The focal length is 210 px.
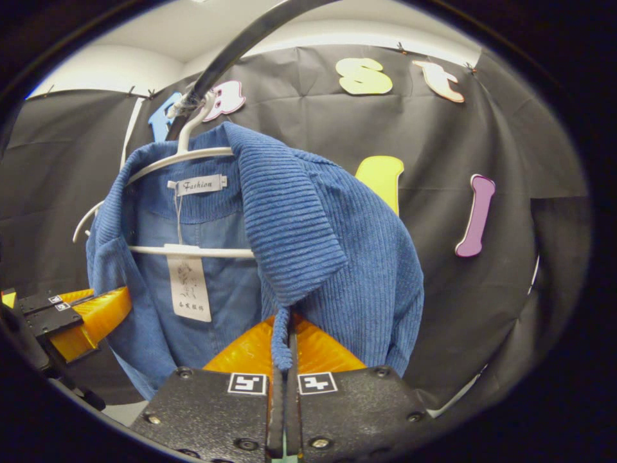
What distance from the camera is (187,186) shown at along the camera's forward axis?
15.1 cm

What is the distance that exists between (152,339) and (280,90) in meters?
0.86

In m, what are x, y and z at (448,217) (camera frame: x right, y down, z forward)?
(0.433, -0.050, 0.527)

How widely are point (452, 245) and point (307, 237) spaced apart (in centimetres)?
62.6

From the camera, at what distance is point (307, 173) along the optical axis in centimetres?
13.9

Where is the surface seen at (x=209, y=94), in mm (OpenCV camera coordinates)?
(-89, -153, 141)

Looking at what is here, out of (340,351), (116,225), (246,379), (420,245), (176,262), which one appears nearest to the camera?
(246,379)

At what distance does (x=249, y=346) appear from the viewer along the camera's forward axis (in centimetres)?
9.7

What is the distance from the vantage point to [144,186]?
0.15 m

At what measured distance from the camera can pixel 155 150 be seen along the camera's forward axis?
0.470 feet

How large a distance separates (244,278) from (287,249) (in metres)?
0.07

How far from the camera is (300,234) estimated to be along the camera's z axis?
4.51 inches

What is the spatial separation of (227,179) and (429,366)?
106.3cm

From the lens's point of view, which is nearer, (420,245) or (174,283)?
(174,283)

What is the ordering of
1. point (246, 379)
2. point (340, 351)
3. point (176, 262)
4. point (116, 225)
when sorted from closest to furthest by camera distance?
point (246, 379) → point (340, 351) → point (116, 225) → point (176, 262)

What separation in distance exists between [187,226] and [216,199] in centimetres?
4.1

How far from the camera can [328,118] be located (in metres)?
0.57

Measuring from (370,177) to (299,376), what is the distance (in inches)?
21.99

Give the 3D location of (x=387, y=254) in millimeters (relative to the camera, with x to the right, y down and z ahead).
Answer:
(62, 20, 152)

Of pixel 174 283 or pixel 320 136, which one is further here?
pixel 320 136

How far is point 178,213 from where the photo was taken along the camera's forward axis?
15.8 centimetres

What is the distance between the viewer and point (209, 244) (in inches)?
6.39

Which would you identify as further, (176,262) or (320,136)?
(320,136)
